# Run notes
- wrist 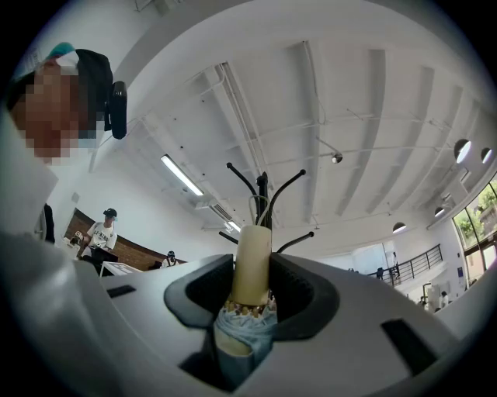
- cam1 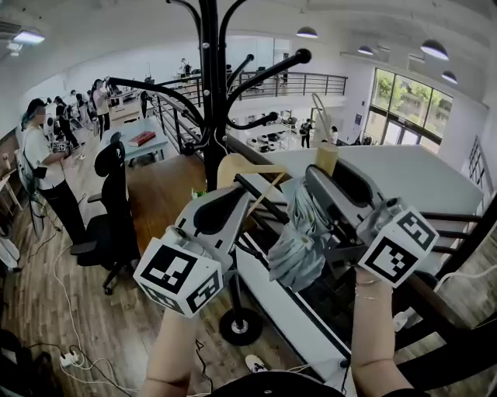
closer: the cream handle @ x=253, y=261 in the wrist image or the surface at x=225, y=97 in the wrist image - The cream handle @ x=253, y=261 in the wrist image.
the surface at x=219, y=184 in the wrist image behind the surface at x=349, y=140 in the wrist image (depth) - 127 centimetres.
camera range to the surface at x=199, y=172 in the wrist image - 283 centimetres.
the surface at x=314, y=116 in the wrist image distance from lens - 171 centimetres.
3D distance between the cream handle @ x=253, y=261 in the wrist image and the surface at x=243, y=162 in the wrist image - 265 centimetres.
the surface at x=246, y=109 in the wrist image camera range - 166 centimetres.
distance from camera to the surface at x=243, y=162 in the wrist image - 260 centimetres.
